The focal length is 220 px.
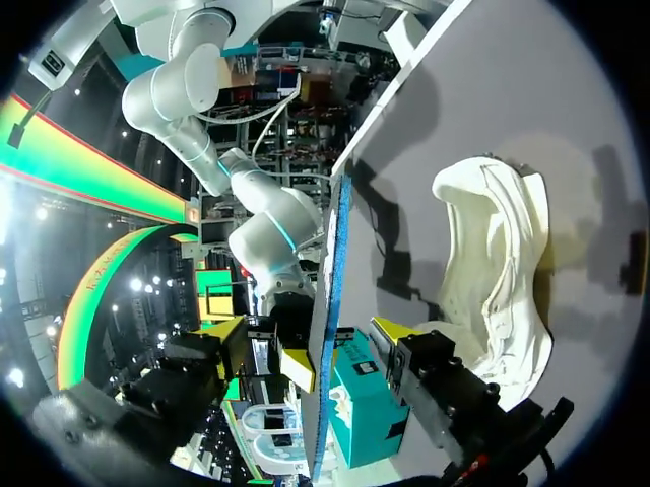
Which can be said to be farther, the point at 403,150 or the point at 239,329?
the point at 403,150

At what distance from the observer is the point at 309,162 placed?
245.8 centimetres

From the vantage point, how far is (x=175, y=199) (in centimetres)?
515.5

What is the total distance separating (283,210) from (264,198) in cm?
7.2

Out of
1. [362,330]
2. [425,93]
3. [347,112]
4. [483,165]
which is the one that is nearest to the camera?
[483,165]

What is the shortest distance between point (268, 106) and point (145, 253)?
4.298 metres

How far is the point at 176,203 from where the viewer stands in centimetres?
519.9

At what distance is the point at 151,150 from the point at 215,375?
6596 mm

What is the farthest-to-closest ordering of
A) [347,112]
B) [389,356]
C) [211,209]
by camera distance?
[347,112]
[211,209]
[389,356]

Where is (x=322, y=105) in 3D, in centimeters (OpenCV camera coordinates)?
(6.2, -181.6, 241.6)

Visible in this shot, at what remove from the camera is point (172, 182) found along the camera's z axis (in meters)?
5.297

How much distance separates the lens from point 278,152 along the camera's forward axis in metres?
2.229

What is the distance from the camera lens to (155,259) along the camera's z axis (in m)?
4.638

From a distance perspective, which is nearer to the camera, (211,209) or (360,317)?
(360,317)

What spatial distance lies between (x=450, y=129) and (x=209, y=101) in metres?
0.394

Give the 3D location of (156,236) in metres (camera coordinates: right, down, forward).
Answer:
(-4.029, -0.150, 4.298)

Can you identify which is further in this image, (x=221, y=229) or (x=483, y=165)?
(x=221, y=229)

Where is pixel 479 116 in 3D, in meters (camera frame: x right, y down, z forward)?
(0.208, -0.163, 0.180)

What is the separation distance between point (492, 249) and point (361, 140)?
1.724 ft

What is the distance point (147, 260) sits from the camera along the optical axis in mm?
4265

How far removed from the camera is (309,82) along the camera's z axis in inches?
102.70

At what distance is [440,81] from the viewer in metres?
0.227

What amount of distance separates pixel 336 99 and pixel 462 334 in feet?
10.516
